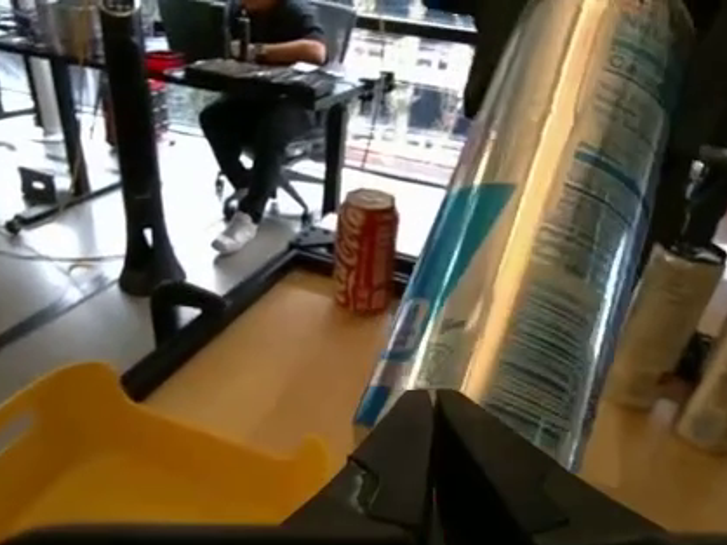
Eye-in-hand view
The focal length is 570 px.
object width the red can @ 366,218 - 6.2 centimeters
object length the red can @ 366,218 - 13.1 centimeters
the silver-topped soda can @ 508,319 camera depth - 11.8 centimeters
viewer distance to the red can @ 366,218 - 56.5 centimeters
